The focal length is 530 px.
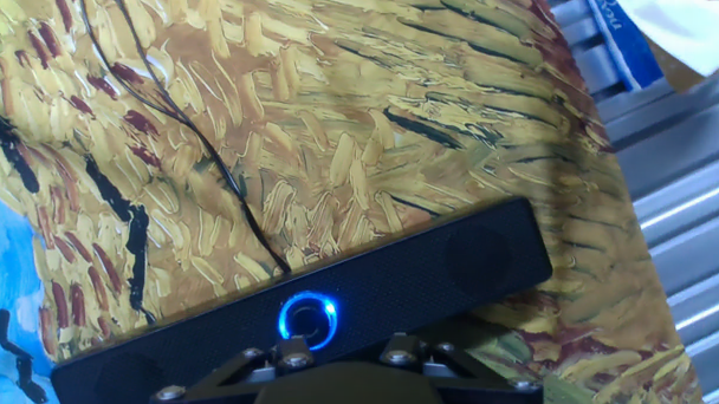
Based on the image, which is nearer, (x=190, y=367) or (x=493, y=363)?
(x=190, y=367)

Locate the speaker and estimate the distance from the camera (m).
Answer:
(449,277), 0.338 m

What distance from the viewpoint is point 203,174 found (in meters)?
0.382

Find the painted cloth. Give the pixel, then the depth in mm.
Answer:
(366, 130), 387 mm

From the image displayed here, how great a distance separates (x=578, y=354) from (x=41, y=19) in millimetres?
455

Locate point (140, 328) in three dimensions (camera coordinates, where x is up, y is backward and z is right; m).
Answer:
(-0.087, -0.369, -0.151)

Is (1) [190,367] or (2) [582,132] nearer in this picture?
(1) [190,367]

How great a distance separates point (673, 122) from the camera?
40.0 centimetres

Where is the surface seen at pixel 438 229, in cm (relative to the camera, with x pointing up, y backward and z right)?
(-1.7, -33.6, 5.0)

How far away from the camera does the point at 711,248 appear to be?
40.2 centimetres

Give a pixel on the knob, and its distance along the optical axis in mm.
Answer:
[309,318], 332 mm

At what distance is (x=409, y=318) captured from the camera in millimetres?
337

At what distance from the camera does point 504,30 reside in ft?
1.287

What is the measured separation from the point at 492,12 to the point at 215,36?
20.2 centimetres

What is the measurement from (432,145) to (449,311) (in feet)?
0.398

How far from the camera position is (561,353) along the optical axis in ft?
1.289

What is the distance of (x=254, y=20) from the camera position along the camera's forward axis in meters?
0.384

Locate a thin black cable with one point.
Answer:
(221, 169)

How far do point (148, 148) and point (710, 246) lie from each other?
1.373 ft

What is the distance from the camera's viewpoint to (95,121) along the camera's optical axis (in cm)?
37.8
